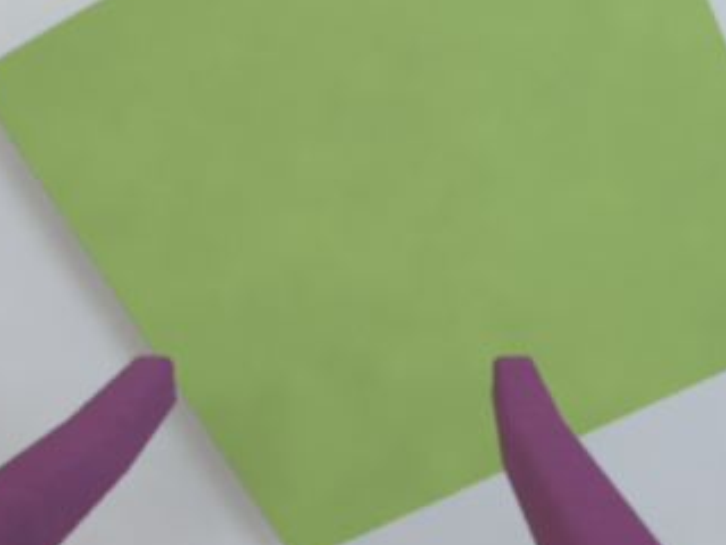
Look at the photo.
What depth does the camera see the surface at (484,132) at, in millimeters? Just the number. 257
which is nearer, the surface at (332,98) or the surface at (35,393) surface at (332,98)
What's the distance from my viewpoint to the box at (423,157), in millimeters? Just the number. 262
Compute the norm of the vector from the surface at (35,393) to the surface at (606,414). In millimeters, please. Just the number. 220
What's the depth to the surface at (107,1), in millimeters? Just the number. 255
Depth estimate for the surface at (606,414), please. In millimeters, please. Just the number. 285
